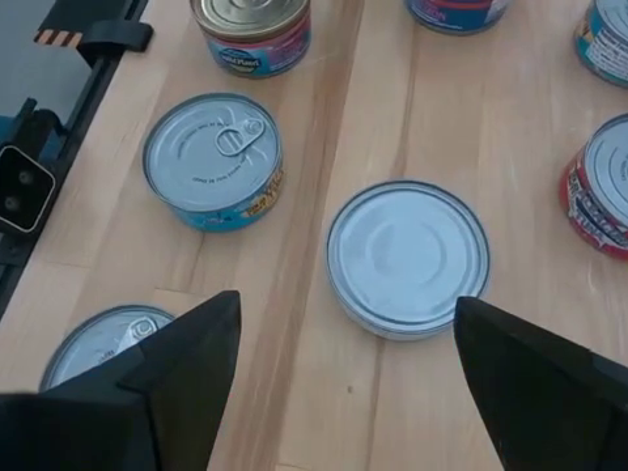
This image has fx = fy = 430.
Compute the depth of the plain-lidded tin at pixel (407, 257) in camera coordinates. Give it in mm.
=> 224 mm
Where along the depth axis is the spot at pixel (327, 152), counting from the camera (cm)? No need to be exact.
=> 29 cm
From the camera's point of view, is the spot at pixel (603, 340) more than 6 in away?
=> yep
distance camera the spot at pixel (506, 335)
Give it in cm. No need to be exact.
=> 8 cm
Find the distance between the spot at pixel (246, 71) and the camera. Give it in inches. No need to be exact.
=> 12 in
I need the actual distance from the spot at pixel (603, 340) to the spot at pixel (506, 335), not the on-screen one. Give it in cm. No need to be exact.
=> 19 cm
